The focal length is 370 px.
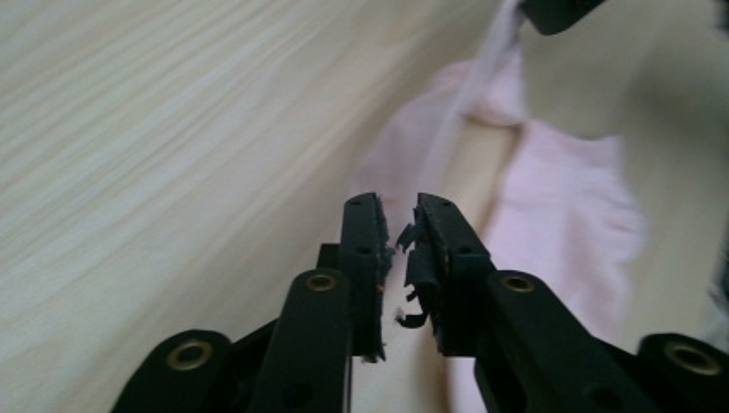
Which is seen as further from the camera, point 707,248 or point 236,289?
point 707,248

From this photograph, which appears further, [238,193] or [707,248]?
[707,248]

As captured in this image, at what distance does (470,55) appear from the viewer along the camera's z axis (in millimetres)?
226

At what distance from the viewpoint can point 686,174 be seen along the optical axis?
24.9 centimetres

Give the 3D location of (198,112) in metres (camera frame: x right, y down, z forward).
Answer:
(-0.075, -0.042, 0.168)

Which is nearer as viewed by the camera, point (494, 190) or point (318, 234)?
point (318, 234)

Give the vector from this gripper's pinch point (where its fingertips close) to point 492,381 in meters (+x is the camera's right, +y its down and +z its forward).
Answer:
(0.014, 0.024, -0.046)

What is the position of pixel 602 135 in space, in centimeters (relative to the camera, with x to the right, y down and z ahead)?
(15.3, -4.6, 23.8)

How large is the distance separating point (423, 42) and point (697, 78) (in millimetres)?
232

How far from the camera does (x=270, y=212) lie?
0.163 metres

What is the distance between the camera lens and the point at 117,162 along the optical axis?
0.152 m

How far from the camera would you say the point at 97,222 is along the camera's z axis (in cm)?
14.3

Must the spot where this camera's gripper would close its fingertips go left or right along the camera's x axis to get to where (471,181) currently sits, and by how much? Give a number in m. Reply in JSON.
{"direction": "right", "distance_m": 0.047}

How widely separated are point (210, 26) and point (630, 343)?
27.0 centimetres

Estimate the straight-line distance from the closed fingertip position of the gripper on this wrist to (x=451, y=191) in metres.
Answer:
0.088

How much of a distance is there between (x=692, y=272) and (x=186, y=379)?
28.2 centimetres

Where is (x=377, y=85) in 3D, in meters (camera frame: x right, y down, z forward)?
(0.007, -0.065, 0.200)

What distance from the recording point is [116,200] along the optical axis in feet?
0.483

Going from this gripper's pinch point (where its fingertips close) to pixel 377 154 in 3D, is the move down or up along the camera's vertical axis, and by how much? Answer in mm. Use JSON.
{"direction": "up", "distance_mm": 34}

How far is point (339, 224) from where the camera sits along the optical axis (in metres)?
0.170

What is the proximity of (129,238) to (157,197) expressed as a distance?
0.063ft

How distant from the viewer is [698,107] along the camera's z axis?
0.907ft

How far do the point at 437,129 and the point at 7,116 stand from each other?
0.187m

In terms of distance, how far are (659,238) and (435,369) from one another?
168mm

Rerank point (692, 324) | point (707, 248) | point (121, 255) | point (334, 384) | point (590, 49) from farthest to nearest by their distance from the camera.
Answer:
point (590, 49) → point (707, 248) → point (692, 324) → point (121, 255) → point (334, 384)

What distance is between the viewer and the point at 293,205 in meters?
0.167

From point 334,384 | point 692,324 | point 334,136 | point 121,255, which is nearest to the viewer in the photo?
point 334,384
